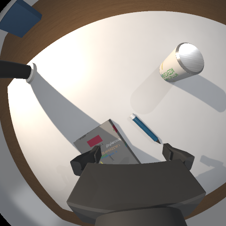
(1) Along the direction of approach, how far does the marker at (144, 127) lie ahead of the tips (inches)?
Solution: 4.3 inches.
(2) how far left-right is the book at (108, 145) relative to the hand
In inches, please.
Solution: 2.5 inches left.
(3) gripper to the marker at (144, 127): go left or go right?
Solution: Right.
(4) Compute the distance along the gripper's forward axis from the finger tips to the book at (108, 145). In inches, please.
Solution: 4.1 inches.
